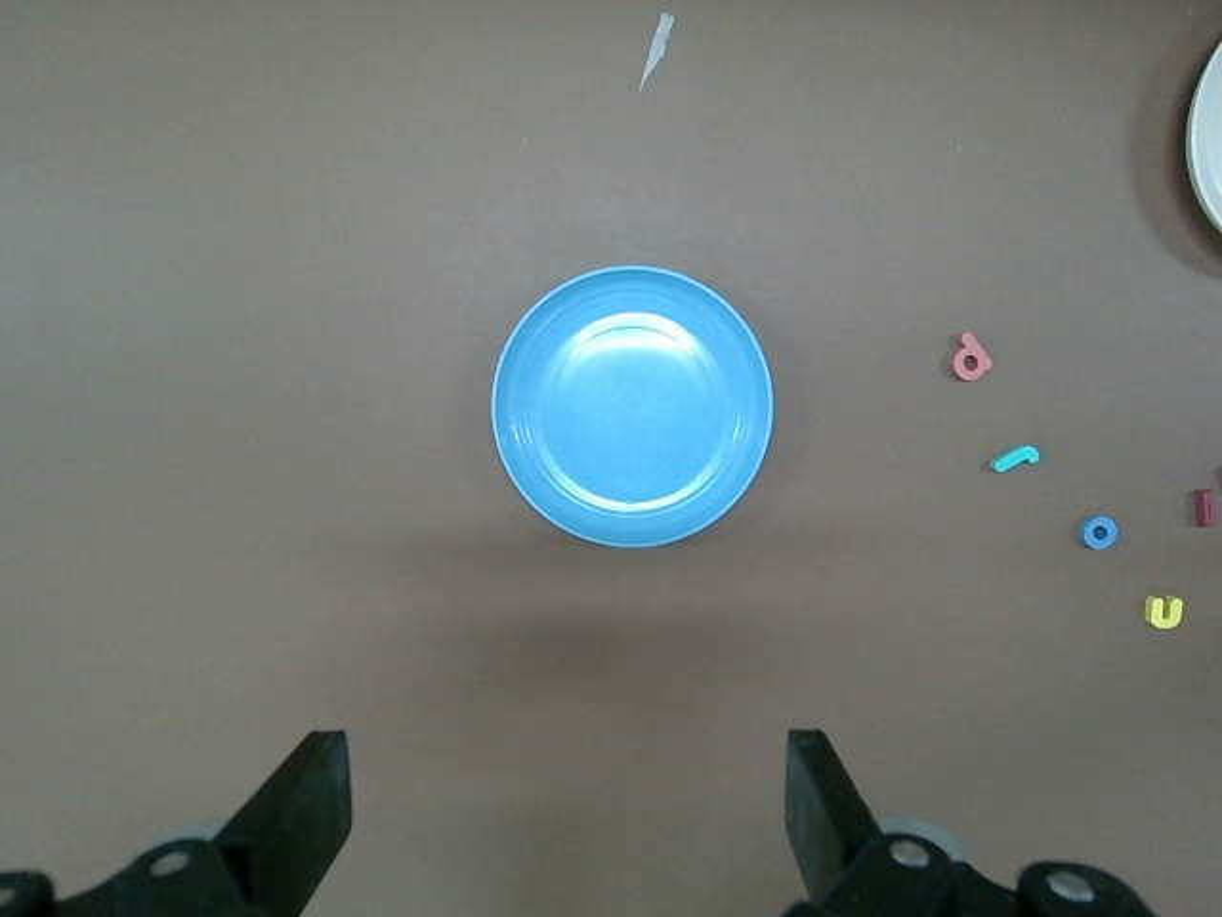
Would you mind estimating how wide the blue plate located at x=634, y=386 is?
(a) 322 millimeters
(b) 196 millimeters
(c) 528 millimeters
(b)

